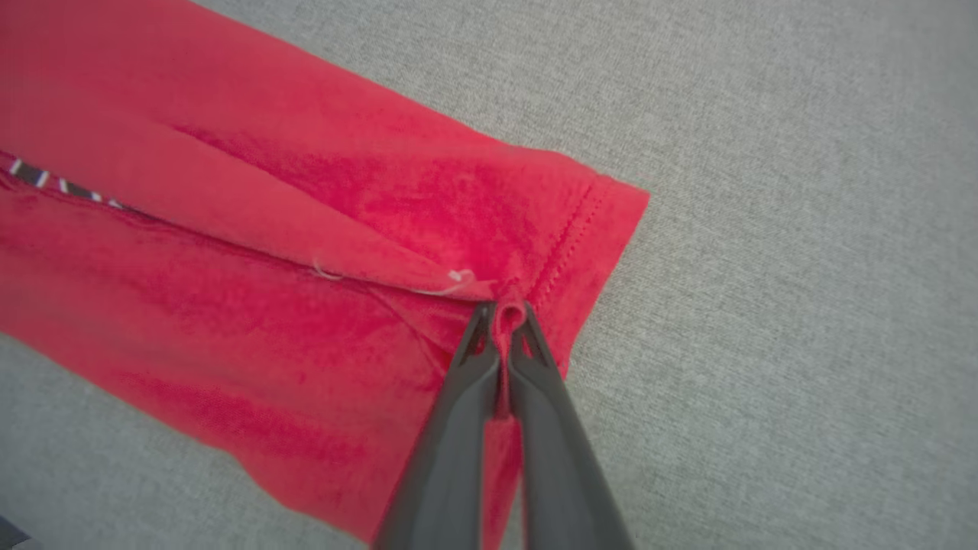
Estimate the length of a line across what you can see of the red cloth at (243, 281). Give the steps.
True size ≈ 13.7 cm
Opposite edges: (178, 430), (338, 68)
Size in pixels = √((338 − 178)² + (430 − 68)²) = 396 px
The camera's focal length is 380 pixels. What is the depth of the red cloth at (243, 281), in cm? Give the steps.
Depth = focal length × true size / size in pixels = 380 × 13.7 / 396 = 13.1 cm
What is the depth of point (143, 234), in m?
0.127
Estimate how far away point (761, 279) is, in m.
0.133
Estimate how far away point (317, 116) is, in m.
0.133
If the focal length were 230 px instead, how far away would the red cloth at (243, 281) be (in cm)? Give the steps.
Depth = focal length × true size / size in pixels = 230 × 13.7 / 396 = 8.0 cm
